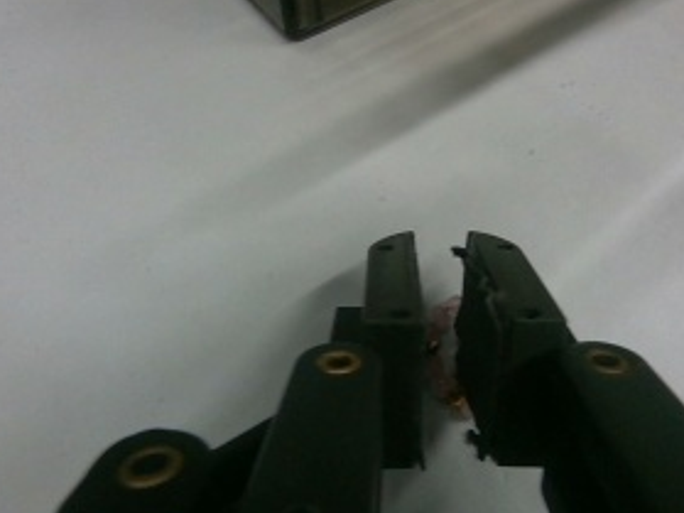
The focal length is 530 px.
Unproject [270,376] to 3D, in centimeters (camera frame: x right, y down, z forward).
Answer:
(-1.4, 2.5, 11.0)

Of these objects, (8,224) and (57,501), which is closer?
(57,501)

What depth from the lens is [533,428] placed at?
0.074 meters

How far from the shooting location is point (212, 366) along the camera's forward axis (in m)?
0.112

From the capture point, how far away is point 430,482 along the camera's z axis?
0.327ft

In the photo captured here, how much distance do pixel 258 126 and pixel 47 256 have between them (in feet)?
0.190

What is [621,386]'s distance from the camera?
0.200ft

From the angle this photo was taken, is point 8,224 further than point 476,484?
Yes

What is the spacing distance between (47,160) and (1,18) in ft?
0.188

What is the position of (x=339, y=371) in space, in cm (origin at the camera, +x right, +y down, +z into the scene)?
(0.0, 1.4, 6.7)

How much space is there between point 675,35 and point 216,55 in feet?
0.457

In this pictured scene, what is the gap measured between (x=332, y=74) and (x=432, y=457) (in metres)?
0.104

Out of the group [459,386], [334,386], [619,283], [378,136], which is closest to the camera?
[334,386]

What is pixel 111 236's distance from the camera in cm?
12.7

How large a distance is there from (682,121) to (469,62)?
0.062 m

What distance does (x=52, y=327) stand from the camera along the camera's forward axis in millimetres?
117

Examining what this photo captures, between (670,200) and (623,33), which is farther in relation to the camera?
(623,33)

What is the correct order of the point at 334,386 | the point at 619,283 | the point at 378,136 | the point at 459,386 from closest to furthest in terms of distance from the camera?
the point at 334,386 < the point at 459,386 < the point at 619,283 < the point at 378,136

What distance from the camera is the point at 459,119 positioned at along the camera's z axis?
0.142 m

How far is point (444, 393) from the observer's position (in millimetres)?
100

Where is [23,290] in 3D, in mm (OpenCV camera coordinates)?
(-68, 7, 121)

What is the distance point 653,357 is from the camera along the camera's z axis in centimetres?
10.9

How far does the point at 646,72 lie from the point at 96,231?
155 mm
